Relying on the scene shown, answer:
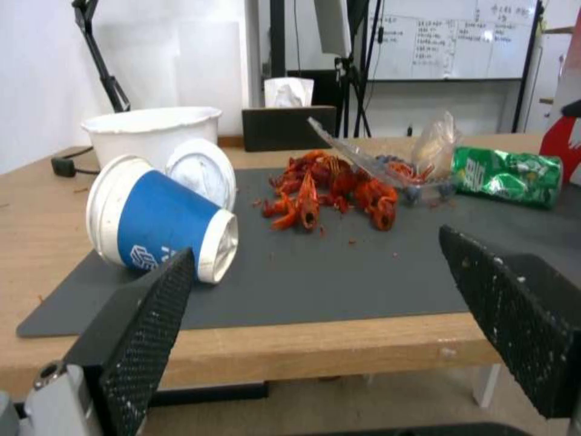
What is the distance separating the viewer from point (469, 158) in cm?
46.0

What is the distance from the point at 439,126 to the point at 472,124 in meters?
2.857

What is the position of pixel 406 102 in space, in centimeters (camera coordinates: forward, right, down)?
(274.8, 109.3, -83.3)

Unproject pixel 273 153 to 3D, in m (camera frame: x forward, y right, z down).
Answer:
(0.719, -0.040, -0.123)

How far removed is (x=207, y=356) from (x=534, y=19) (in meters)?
3.316

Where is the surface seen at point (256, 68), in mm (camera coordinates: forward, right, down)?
(894, -102, -349)

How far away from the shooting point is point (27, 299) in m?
0.281

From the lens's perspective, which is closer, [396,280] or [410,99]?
[396,280]

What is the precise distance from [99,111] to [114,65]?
0.336 ft

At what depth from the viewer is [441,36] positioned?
2.400 m

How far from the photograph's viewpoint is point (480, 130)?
2.895 meters

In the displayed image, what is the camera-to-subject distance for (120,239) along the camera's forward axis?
0.897ft

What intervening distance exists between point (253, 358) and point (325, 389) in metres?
1.028

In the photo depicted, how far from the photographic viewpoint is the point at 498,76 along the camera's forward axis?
255.7 centimetres

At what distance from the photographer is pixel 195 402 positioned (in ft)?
3.647

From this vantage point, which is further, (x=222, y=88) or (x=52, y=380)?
(x=222, y=88)

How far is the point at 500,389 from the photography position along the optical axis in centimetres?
113.0

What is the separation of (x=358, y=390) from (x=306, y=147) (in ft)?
2.569

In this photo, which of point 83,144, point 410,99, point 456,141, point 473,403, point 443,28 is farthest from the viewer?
point 410,99

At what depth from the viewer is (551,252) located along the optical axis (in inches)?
13.14

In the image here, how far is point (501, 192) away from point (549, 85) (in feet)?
9.607

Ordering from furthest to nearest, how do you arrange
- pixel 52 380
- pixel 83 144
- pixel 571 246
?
pixel 83 144 → pixel 571 246 → pixel 52 380
